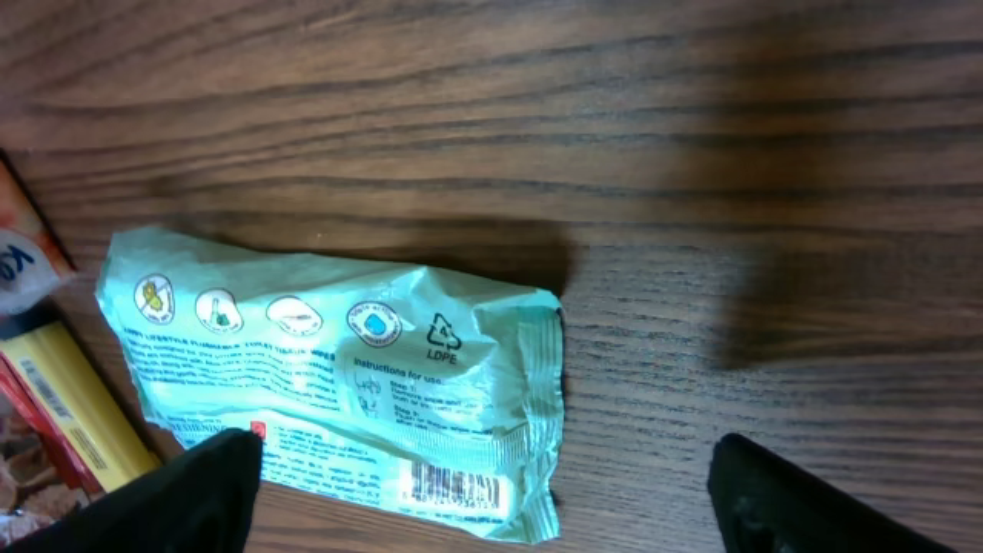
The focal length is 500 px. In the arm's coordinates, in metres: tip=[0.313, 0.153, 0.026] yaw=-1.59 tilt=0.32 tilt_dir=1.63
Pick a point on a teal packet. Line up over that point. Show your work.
Teal packet: at (384, 363)
Going straight down, the gripper lands at: (514, 393)
Offset right in the picture ≈ -0.029 m
Offset up in the picture ≈ 0.003 m
Picture right, in the arm's axes = (cos(yaw), sin(yaw)) = (cos(-1.59), sin(-1.59)) = (-0.019, -1.000)
Picture up, in the arm's axes = (-sin(yaw), cos(yaw)) = (1.000, -0.019)
Move = offset right × picture right + offset up × picture up = -0.029 × (-0.019, -1.000) + 0.003 × (1.000, -0.019) = (0.004, 0.029) m
Target = tip + move = (0.313, 0.153) + (0.004, 0.029) = (0.317, 0.182) m
Length of the move = √(0.004² + 0.029²) = 0.029 m
Lined up to begin with (within 0.02 m)? 0.029 ≥ 0.02, so no
